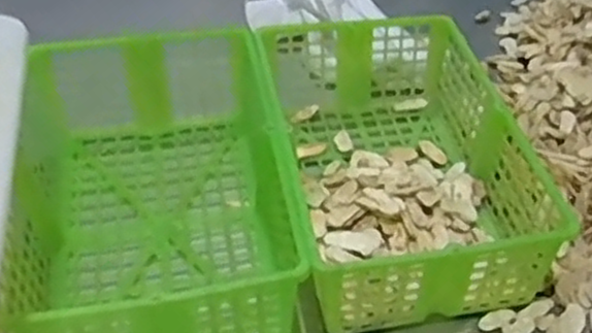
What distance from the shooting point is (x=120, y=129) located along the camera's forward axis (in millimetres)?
836

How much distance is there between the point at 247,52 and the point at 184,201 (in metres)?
0.159

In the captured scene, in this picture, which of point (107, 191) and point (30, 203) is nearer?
point (30, 203)

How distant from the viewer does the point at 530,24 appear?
987 mm

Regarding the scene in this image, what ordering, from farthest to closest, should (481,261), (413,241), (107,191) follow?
(107,191), (413,241), (481,261)

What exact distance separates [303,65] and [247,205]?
23.7 cm

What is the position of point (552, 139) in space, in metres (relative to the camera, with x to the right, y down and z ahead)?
(0.272, -0.029, 0.780)

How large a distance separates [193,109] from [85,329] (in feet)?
1.136

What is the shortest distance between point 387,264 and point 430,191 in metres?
0.180

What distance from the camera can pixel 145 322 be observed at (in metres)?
0.550

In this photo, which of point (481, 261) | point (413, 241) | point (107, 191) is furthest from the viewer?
point (107, 191)

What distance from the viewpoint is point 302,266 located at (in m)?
0.555

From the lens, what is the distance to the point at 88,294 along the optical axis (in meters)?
0.668

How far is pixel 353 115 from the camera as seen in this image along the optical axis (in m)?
0.856

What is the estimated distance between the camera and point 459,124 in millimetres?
814

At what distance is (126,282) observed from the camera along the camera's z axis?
0.680m

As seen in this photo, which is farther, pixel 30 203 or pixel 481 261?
pixel 30 203

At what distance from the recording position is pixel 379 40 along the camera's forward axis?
2.739 ft

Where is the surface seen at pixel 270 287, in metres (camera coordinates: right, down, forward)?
(-0.017, 0.087, 0.553)

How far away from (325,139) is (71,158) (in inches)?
10.08

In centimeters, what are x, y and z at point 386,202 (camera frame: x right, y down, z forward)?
(8.4, 3.3, 69.9)

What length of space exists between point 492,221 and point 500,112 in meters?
0.106
